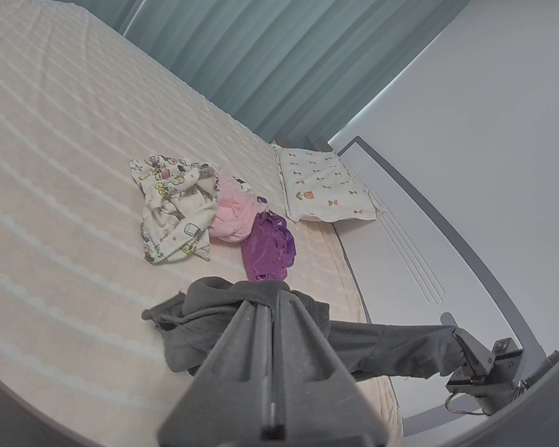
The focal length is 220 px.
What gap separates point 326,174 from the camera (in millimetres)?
1142

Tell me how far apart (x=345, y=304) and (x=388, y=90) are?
5.014 feet

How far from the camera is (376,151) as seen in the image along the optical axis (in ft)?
3.845

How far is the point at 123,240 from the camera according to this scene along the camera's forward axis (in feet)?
1.139

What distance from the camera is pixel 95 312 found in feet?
0.827

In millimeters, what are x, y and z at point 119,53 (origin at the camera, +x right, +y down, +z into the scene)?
(-746, -750, 667)

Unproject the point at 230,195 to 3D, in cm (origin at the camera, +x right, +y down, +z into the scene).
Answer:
(-13.3, -7.5, 58.4)

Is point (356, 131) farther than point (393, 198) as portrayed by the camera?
Yes

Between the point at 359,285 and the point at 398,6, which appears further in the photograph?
the point at 398,6

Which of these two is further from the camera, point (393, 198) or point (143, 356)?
point (393, 198)

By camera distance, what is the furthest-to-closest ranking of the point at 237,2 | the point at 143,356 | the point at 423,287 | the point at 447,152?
the point at 237,2
the point at 447,152
the point at 423,287
the point at 143,356

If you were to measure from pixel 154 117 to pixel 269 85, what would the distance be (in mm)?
1057

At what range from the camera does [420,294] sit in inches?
26.51

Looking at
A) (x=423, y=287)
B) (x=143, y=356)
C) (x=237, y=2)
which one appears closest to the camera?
(x=143, y=356)

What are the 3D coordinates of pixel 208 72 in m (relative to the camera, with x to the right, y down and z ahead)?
(-0.509, -1.053, 1.275)

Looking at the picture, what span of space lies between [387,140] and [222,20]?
134.3 cm

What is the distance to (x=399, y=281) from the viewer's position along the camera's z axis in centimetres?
75.8

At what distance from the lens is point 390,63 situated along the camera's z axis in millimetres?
1306

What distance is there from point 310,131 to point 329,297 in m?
1.379

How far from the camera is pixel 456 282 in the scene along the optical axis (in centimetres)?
59.3

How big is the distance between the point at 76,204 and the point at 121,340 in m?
0.245

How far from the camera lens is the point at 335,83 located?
1.409m

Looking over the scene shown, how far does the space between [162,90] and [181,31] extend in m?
0.772
